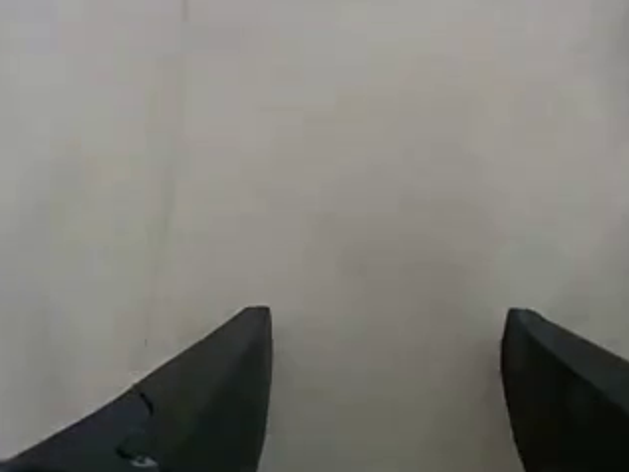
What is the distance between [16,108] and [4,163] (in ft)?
0.040

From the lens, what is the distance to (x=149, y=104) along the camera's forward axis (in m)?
0.133

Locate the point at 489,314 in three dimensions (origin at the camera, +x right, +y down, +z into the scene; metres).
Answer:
(0.034, 0.015, 0.126)

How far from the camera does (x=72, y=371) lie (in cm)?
12.0

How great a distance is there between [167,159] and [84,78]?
2.6cm

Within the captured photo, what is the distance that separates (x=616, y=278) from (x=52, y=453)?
0.364ft

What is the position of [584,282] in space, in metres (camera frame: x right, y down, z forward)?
(0.054, 0.009, 0.129)

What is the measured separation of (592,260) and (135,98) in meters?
0.099

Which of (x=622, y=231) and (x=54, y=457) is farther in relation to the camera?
(x=622, y=231)

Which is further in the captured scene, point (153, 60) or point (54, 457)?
point (153, 60)

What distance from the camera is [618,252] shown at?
0.131 metres

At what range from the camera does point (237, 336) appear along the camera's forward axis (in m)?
0.092

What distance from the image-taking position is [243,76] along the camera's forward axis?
0.445ft

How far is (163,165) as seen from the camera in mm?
130

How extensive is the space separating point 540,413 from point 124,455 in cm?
5.7

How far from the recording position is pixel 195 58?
136 mm

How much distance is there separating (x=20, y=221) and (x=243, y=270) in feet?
0.148

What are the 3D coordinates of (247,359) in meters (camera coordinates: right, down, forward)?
(-0.009, 0.017, 0.087)

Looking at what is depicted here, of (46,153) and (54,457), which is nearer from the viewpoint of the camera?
(54,457)

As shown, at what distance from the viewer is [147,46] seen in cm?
13.6

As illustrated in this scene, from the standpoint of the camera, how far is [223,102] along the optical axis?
13.4 centimetres
